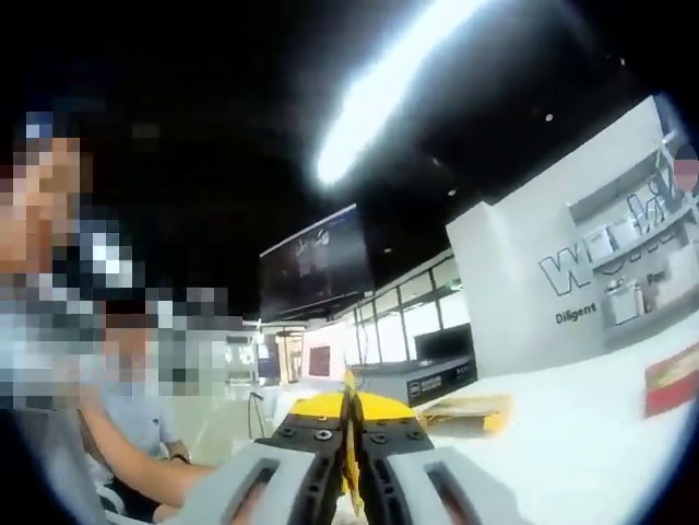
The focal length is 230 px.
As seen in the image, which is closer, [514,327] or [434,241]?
[514,327]

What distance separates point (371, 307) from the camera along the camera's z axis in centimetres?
577.8

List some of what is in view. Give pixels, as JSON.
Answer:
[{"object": "coffee pouch", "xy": [351, 459]}]

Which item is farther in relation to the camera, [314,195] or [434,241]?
[434,241]

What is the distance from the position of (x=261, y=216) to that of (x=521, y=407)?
2924mm

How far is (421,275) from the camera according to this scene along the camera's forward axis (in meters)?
4.428

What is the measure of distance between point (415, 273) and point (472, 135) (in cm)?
301.8

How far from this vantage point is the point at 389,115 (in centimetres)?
163.8

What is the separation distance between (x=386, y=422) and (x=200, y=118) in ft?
7.734

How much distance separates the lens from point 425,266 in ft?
13.874

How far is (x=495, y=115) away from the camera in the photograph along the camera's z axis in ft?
4.834

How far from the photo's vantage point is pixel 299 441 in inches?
2.48

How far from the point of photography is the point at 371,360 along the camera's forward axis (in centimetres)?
560.0

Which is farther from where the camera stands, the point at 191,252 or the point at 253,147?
the point at 191,252

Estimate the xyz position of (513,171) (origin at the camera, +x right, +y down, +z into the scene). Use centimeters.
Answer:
(200.8, -141.1, 208.6)

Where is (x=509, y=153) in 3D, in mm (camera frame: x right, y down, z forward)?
(1797, -1498, 1861)

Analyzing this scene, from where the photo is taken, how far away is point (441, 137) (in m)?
1.836

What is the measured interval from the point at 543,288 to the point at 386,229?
2238 millimetres
